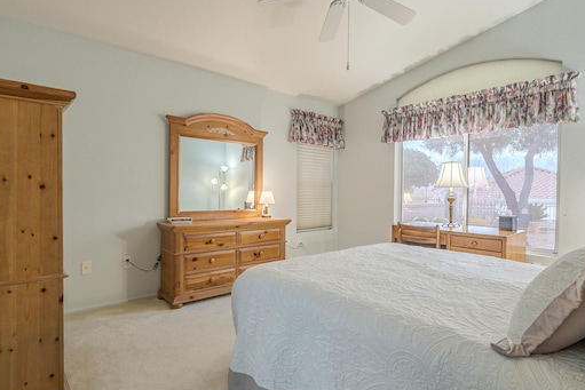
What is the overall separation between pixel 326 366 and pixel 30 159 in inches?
67.3

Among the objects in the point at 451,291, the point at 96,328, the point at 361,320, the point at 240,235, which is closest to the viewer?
the point at 361,320

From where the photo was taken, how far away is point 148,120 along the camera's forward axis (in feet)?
11.3

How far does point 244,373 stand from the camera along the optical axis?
1.76 metres

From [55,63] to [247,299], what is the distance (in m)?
2.77

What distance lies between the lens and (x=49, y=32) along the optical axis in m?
2.96

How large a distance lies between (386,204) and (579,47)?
2.58m

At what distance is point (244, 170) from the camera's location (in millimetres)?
4060

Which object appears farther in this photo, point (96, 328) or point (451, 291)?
point (96, 328)

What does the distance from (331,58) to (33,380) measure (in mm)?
3574

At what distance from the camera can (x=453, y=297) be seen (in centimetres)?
137

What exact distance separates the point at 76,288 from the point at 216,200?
4.94ft

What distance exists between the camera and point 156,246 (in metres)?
3.57

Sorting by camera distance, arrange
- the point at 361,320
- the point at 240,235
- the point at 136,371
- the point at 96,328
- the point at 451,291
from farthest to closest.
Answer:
the point at 240,235 > the point at 96,328 > the point at 136,371 > the point at 451,291 > the point at 361,320

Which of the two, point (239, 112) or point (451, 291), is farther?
point (239, 112)

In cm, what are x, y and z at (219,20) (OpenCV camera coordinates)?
(-64, -157, 294)

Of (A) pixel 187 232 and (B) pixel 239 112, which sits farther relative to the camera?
(B) pixel 239 112

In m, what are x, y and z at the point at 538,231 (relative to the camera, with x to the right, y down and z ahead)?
(2.50, 0.37, 3.12)

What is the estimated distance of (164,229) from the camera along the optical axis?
3.41 m

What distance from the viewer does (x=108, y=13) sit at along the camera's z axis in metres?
2.78

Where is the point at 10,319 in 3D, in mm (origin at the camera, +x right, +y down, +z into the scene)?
(-1327, 589, 1699)

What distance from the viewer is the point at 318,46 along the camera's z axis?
342 cm

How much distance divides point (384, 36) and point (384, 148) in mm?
1521
